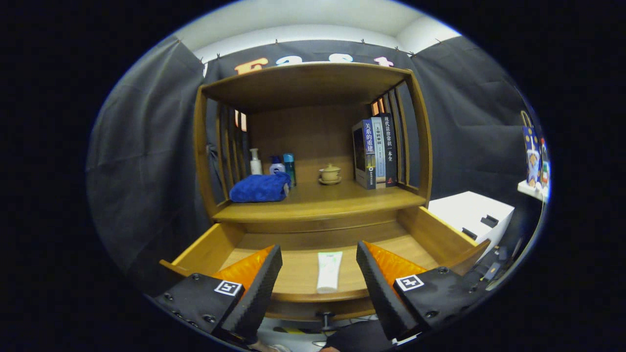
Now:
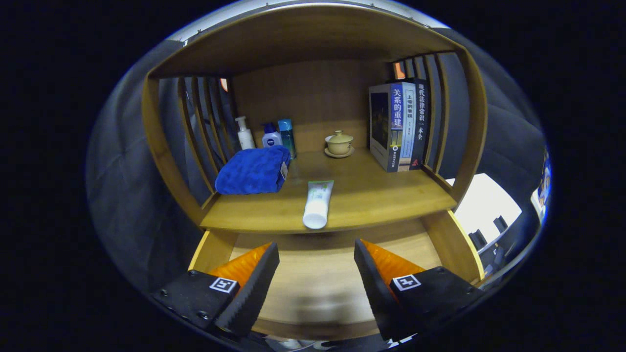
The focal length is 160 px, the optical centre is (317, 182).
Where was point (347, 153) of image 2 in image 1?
[337, 180]
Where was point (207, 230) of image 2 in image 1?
[218, 221]
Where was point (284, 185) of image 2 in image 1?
[286, 198]
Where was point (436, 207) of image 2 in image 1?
[407, 202]
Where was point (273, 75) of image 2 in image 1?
[281, 118]
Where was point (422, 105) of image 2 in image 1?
[389, 133]
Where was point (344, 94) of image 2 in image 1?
[334, 135]
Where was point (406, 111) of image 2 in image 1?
[376, 139]
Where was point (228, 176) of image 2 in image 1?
[242, 187]
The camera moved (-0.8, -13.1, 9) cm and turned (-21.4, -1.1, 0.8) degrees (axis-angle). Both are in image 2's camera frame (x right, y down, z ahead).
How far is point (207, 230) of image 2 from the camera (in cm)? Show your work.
Match in image 1: (218, 221)
Lens distortion: too large to triangulate
Depth ≈ 28.1 cm
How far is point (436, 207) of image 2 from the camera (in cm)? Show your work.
Match in image 1: (407, 202)
Lens distortion: too large to triangulate
Depth ≈ 24.7 cm
